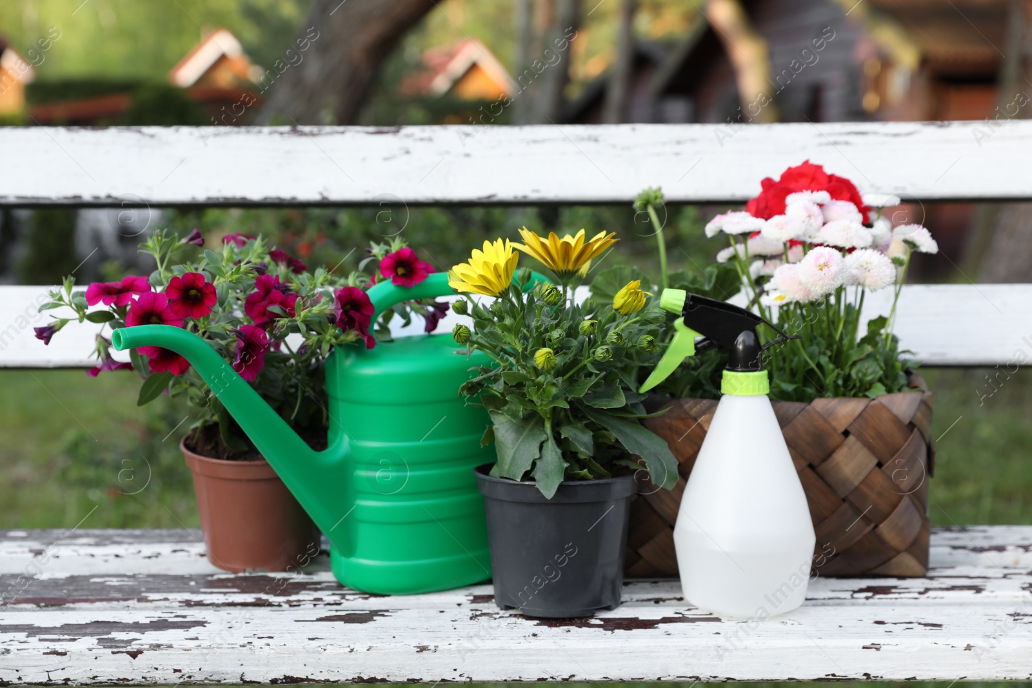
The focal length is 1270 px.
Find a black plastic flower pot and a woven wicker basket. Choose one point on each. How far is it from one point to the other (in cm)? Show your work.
Black plastic flower pot: at (556, 543), depth: about 93.0 cm
Woven wicker basket: at (832, 474), depth: about 99.8 cm
Gap in the image plane: about 22.4 cm
Depth gap = 99.8 - 93.0 = 6.8 cm
Straight-line distance = sqrt(gap in the image plane^2 + depth gap^2) = sqrt(22.4^2 + 6.8^2) = 23.4 cm
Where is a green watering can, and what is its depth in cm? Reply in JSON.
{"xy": [375, 452], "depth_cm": 97.7}
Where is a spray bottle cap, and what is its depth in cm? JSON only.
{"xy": [715, 334], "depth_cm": 96.4}
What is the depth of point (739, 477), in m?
0.930
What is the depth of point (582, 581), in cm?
93.8
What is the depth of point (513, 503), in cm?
93.3
